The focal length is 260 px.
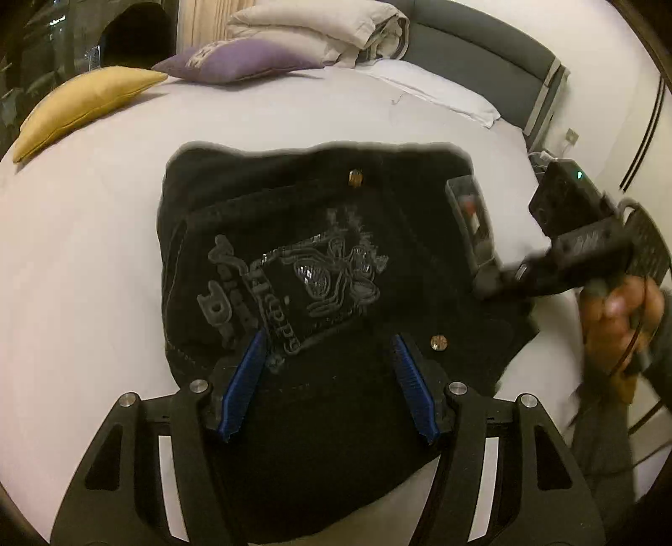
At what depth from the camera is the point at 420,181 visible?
0.554 ft

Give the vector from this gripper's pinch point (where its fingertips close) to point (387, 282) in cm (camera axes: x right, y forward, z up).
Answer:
(3.1, 0.5, 2.9)

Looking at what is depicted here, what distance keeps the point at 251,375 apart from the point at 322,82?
0.797 m

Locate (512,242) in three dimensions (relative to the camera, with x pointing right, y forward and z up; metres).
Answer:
(0.207, 0.239, 0.031)

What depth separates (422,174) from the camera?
17.1cm

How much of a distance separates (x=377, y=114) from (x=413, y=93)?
66.6 centimetres

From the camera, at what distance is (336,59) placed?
95.7cm

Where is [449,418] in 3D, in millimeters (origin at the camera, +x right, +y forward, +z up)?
(35, 61, -44)

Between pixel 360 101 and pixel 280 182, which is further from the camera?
pixel 360 101

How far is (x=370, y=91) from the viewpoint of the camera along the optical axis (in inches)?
25.66

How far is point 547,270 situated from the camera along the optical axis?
0.151 meters

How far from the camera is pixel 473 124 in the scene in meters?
0.736

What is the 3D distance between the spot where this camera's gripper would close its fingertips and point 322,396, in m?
0.037

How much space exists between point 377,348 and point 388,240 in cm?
6.2

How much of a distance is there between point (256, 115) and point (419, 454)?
42.5 cm

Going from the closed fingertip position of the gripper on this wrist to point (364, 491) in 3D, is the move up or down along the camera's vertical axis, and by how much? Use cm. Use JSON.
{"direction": "down", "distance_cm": 5.3}

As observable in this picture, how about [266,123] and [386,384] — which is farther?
[266,123]

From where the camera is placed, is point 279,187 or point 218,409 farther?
point 279,187

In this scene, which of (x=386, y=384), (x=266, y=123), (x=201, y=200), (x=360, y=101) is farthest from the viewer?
(x=360, y=101)

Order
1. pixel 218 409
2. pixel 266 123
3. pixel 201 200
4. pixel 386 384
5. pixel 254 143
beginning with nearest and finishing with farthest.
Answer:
1. pixel 218 409
2. pixel 386 384
3. pixel 201 200
4. pixel 254 143
5. pixel 266 123

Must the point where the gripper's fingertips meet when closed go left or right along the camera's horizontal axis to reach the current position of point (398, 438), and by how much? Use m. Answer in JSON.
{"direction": "right", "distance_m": 0.029}

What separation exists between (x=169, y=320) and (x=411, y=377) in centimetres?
10.8

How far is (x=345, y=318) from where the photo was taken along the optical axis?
0.403 ft

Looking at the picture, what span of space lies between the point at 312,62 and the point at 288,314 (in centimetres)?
87.2

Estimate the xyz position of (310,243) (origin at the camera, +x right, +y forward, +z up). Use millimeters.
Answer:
(-10, 132, 14)

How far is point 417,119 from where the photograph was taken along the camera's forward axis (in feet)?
1.657

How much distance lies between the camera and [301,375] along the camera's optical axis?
0.103 metres
